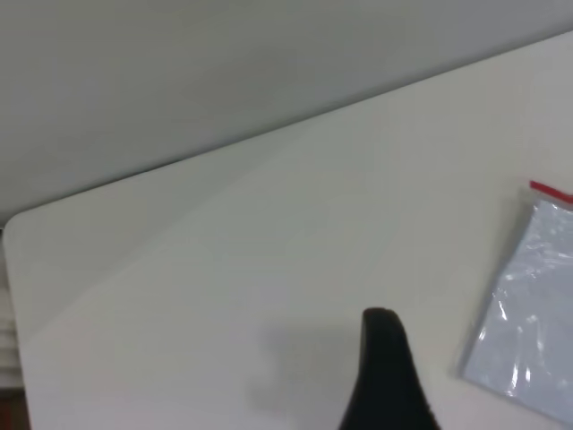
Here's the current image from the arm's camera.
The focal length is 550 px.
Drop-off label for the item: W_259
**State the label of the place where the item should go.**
The item should go to W_259.

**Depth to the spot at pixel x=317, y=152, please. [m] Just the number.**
0.673

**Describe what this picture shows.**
A clear plastic bag with a red strip along its top lies on a white tabletop against a grey surface, with a dark gripper finger at the bottom of the view.

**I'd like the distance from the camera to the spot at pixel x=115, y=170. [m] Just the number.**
0.669

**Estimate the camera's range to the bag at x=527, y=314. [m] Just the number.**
0.596

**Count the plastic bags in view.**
There is one plastic bag.

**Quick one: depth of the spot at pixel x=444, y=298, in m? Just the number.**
0.610

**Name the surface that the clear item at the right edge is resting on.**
On the white tabletop

